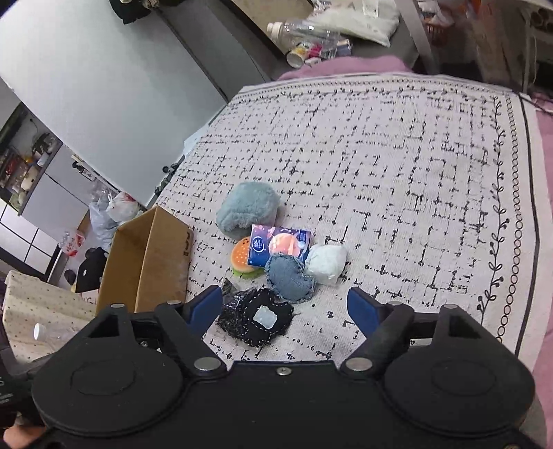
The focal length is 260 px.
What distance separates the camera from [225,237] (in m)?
0.416

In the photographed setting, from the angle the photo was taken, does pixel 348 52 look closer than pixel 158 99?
Yes

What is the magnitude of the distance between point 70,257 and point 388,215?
2638mm

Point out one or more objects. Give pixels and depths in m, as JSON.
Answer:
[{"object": "pale white pouch", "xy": [327, 264], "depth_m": 0.267}, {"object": "denim heart", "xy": [290, 278], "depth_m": 0.277}, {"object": "patterned bedspread", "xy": [397, 165], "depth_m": 0.321}]

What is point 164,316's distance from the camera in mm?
81

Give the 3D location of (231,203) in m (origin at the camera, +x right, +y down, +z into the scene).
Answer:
(-0.069, -0.032, 0.333)

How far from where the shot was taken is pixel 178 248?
40.9cm

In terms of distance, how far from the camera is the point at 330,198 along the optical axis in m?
0.343

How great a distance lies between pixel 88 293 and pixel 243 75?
1.471m

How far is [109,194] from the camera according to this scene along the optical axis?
1308mm

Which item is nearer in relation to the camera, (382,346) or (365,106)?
(382,346)

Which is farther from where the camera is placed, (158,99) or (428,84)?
(158,99)

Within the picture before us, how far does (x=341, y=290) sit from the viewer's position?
10.80 inches

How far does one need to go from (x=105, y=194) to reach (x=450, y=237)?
1.746 meters

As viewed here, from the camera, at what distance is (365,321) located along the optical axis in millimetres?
107

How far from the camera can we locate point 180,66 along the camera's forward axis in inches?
50.57

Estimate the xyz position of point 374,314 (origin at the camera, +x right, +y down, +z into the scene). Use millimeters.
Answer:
(38, 36, 99)

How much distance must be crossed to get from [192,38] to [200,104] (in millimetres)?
458
